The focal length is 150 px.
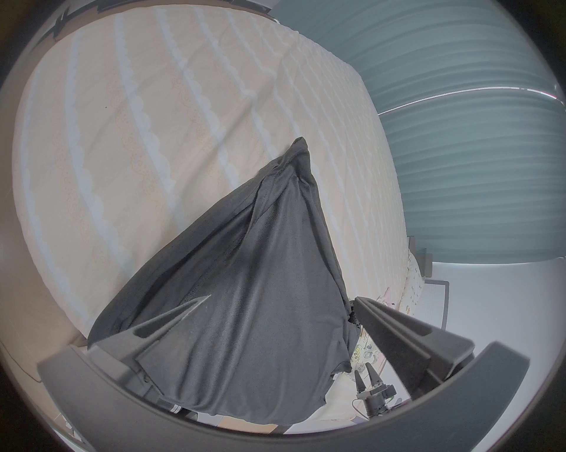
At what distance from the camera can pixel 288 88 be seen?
9.38 inches

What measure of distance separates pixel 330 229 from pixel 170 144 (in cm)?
28.7

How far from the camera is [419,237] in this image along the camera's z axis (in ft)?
4.461

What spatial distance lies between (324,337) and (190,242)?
1.066 feet

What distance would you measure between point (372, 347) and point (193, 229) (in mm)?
625

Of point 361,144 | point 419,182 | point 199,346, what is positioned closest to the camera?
point 199,346

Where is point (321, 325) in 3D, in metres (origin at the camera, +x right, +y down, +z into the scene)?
(0.079, 0.203, 0.273)

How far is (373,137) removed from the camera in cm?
59.4

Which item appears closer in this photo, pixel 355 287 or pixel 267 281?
pixel 267 281

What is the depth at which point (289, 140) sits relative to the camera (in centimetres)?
23.2

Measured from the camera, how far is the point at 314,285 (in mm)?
254

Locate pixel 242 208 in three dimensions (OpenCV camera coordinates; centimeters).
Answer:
(-4.7, -2.0, 17.5)

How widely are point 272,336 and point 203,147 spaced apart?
268 millimetres

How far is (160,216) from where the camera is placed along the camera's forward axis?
12.2cm

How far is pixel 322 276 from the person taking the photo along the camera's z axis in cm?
26.8

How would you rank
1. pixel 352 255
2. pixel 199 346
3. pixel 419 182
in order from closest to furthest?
1. pixel 199 346
2. pixel 352 255
3. pixel 419 182

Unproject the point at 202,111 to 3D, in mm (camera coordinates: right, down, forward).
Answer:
(-95, -136, 144)

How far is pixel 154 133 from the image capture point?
0.112 metres

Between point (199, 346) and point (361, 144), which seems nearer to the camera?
point (199, 346)

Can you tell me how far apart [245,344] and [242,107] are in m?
0.321

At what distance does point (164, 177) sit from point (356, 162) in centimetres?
45.6

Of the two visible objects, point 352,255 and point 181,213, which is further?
point 352,255

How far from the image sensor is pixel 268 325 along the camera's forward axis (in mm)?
192
